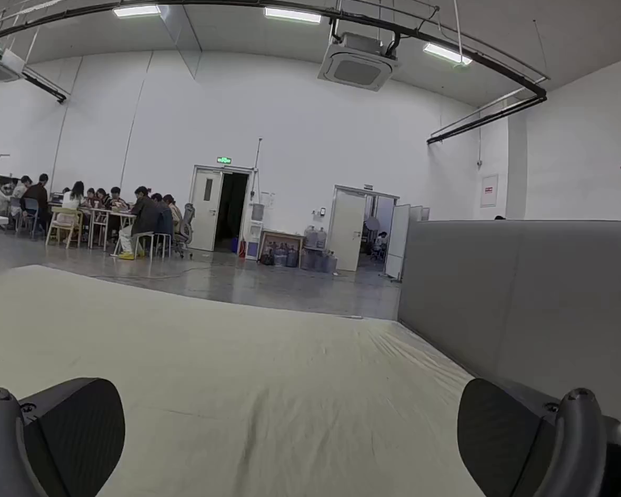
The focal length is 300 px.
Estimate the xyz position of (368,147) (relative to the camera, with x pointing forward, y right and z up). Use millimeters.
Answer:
(7507, 1538, 2645)

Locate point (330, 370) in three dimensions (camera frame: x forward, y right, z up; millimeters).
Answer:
(813, 60, -350)

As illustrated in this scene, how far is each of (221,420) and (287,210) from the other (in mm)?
6940

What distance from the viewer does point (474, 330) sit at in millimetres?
879

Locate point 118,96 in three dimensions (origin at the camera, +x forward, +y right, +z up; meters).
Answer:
(6.366, -5.205, 4.171)

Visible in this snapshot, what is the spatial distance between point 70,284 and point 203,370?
3.028 ft

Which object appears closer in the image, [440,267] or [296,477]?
[296,477]

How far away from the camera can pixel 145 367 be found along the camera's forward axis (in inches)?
24.49

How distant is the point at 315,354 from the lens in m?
0.92

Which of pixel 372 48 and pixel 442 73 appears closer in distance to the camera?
pixel 372 48

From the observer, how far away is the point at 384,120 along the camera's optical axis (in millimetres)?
7511

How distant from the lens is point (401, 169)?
766.1 centimetres

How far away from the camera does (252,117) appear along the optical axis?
7.04 meters

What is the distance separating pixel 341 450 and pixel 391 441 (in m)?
0.11

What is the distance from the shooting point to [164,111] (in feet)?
21.84

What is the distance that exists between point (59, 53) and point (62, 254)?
7.20 m

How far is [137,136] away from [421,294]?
7.92 m

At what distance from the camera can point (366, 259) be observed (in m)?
8.76

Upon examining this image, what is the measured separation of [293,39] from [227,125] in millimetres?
2733

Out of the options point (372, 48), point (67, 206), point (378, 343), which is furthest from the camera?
point (67, 206)

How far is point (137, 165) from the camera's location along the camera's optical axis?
6647 millimetres

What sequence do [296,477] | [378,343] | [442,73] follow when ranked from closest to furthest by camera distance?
1. [296,477]
2. [378,343]
3. [442,73]

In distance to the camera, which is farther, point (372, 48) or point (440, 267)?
point (372, 48)
